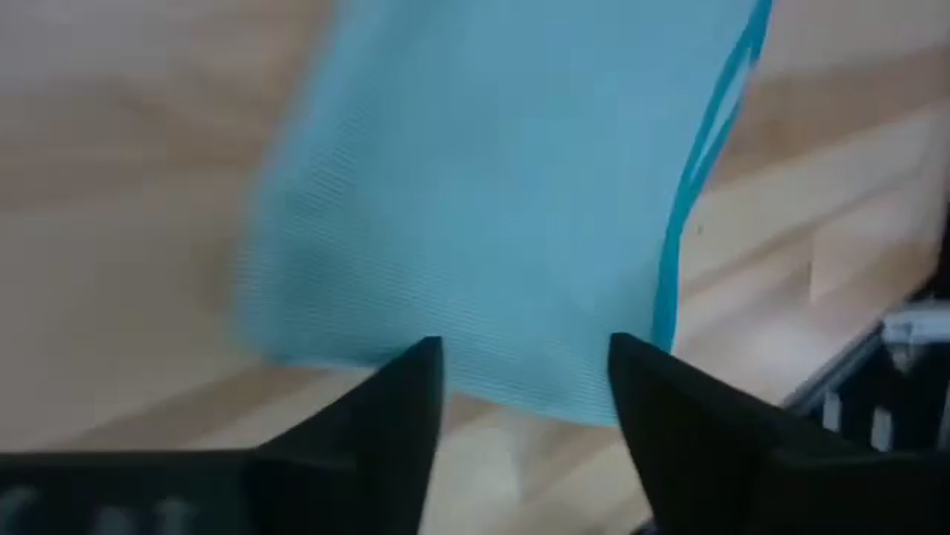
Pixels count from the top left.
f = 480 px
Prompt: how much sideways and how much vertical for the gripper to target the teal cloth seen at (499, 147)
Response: 0.5 centimetres to the left and 4.2 centimetres up to line up with the teal cloth.

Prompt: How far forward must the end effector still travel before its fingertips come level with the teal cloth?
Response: Roughly 3.8 centimetres.

